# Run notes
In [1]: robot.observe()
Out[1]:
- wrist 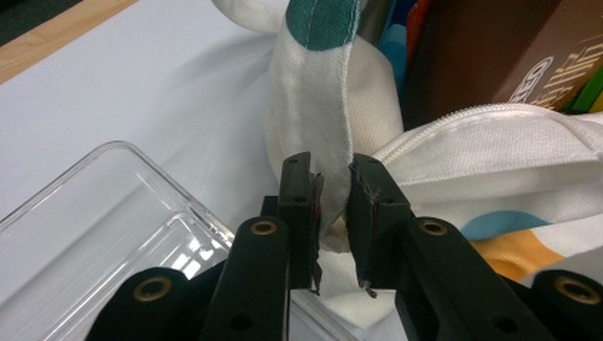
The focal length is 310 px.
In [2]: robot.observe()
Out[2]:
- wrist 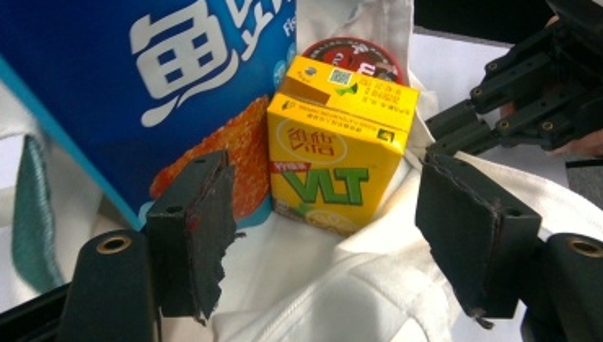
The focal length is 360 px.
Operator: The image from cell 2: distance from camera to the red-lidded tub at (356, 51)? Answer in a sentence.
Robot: The red-lidded tub at (356, 51) sits about 23.0 cm away.
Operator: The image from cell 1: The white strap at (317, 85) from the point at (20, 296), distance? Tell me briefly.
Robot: Straight line: 20.1 cm.
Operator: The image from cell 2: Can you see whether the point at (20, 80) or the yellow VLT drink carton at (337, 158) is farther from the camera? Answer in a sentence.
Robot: The yellow VLT drink carton at (337, 158) is deeper.
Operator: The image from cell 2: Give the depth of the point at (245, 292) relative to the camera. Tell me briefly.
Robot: 21.9 cm, roughly.
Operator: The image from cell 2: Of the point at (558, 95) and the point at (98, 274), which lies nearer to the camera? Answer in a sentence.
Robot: Pretty sure it's the point at (98, 274).
